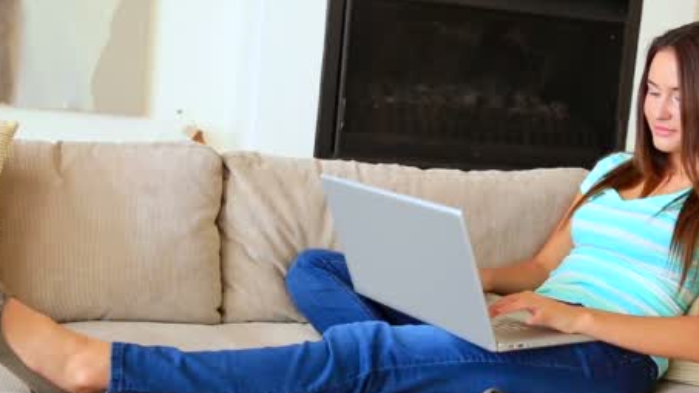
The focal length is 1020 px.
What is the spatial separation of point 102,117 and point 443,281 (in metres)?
2.39

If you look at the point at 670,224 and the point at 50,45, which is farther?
the point at 50,45

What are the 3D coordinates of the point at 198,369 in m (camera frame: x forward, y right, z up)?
(1.36, -0.20, -0.23)

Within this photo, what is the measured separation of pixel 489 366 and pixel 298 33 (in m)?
2.16

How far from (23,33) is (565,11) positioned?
191 cm

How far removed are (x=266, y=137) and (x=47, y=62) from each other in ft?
2.57

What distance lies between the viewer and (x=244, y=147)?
3471mm

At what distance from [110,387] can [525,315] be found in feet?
1.91

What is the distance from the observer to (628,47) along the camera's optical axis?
376 cm

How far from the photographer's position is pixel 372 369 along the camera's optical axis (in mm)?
1419

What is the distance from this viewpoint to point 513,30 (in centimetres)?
375

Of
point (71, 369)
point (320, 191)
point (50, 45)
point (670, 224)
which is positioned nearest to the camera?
point (71, 369)

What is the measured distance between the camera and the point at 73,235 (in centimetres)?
177

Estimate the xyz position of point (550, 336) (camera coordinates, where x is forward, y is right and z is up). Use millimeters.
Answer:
(1453, 283, -198)

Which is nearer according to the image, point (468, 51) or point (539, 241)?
point (539, 241)

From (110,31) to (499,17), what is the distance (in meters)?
1.39

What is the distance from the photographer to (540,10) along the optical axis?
372 centimetres

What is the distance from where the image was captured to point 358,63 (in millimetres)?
3556

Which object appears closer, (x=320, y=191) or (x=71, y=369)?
(x=71, y=369)

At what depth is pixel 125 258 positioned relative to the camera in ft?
5.88

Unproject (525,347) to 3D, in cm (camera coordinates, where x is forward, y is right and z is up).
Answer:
(142, 24, -21)

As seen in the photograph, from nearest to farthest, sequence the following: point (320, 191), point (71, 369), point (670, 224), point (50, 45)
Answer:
point (71, 369)
point (670, 224)
point (320, 191)
point (50, 45)

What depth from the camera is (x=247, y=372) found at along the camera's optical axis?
54.0 inches
